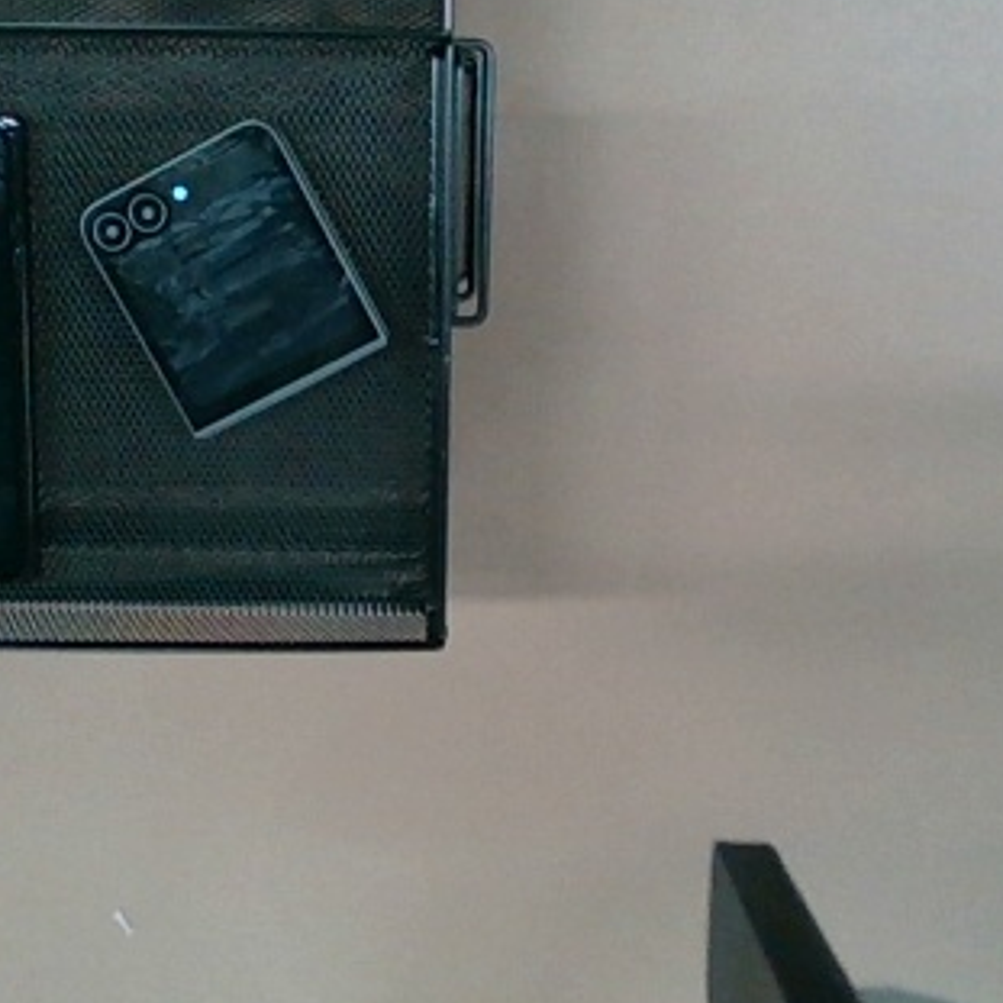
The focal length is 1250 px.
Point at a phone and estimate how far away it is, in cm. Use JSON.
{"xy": [217, 249], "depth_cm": 39.5}
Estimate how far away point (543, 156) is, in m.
0.528
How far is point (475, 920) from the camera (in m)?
0.611
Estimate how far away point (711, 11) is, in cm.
51.5
